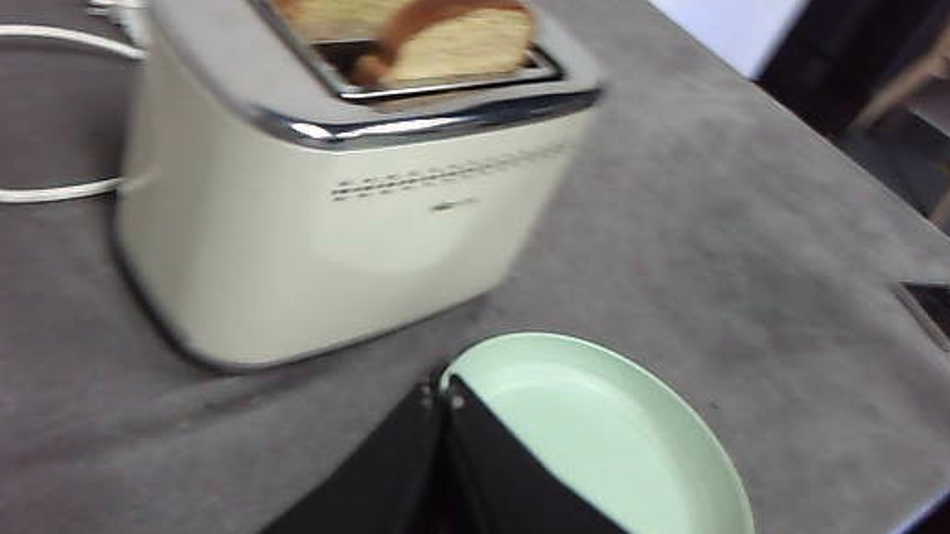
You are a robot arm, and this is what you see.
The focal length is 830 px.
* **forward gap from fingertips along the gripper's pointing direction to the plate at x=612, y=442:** 327 mm
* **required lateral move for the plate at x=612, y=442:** right
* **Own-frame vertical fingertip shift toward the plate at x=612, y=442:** down
